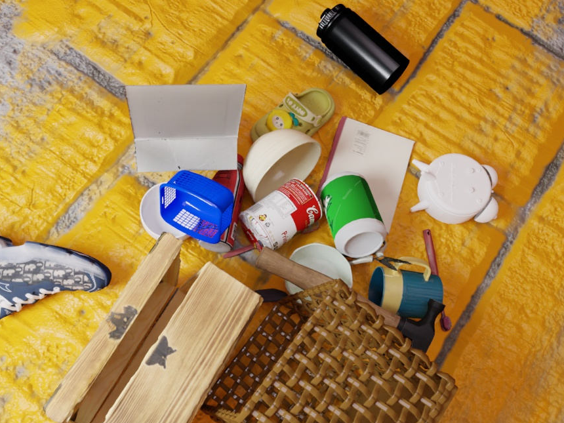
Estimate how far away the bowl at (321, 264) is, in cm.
102.6
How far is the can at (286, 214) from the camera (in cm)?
103.2
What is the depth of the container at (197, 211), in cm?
96.6
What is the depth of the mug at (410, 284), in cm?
101.8
